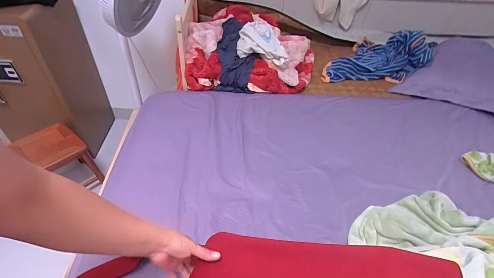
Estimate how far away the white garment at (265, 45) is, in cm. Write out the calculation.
Edges: (236, 52), (286, 52)
Physical size ~ 19.4 cm
Apparent size = 286 - 236 = 50 px
Focal length ~ 270 px
Depth = focal length * physical size / apparent size = 270 * 19.4 / 50 = 104.8 cm
